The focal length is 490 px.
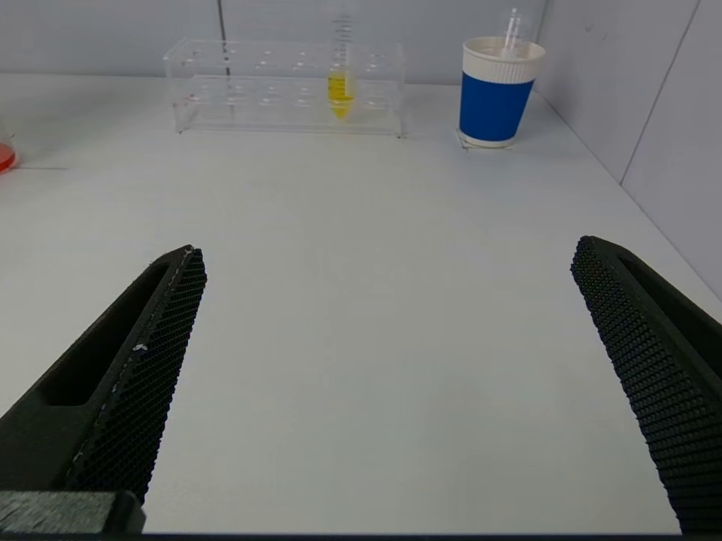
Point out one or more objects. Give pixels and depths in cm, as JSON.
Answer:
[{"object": "white table", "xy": [347, 337], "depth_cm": 28.9}]

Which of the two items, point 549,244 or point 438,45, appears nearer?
point 549,244

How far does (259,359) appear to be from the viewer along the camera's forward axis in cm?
27.2

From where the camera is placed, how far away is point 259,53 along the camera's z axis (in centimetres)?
63.6

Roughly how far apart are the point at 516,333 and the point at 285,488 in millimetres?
163

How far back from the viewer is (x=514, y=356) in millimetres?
283

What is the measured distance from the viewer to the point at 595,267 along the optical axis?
0.113 meters

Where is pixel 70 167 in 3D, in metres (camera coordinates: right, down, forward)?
(-0.265, -0.094, 0.440)

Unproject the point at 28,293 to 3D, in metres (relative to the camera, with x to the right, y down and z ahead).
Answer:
(-0.213, 0.015, 0.307)

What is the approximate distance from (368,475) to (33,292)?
243 mm

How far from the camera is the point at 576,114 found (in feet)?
1.794

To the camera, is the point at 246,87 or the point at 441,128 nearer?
the point at 441,128

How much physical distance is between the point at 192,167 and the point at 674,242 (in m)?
0.409

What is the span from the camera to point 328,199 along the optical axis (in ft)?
1.352

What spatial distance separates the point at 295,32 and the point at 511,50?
0.922 feet

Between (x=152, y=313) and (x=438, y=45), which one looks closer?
(x=152, y=313)

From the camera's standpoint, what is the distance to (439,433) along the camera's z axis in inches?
9.46

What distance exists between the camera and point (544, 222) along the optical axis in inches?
15.71
